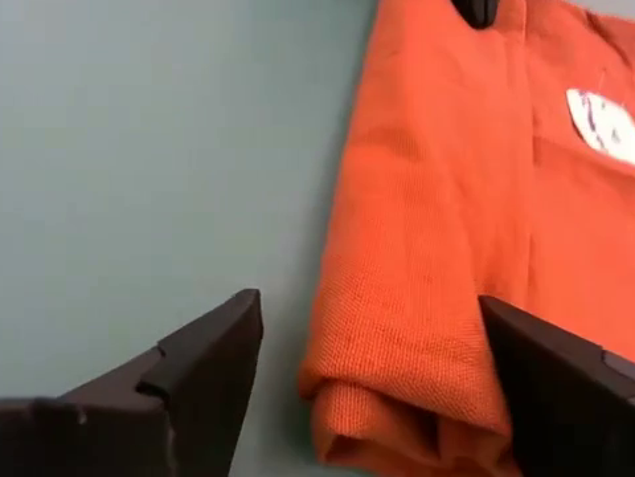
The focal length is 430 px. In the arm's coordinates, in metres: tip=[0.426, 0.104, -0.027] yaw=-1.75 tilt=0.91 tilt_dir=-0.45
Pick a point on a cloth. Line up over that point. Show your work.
Cloth: pixel (445, 217)
Spot straight below the gripper: (367, 314)
Offset right in the picture: about 0.015 m
Offset up in the picture: about 0.022 m
Picture right, in the arm's axes = (cos(yaw), sin(yaw)) = (cos(-1.75), sin(-1.75)) = (-0.178, -0.984)
Picture up, in the arm's axes = (-sin(yaw), cos(yaw)) = (0.984, -0.178)
Move = offset right * picture right + offset up * picture up = 0.015 * (-0.178, -0.984) + 0.022 * (0.984, -0.178) = (0.019, -0.019) m
New position = tip + move = (0.426, 0.104) + (0.019, -0.019) = (0.445, 0.085) m
Distance to move = sqrt(0.019^2 + (-0.019)^2) = 0.027 m
Lined up before the move (within 0.02 m)? 0.027 >= 0.02, so no
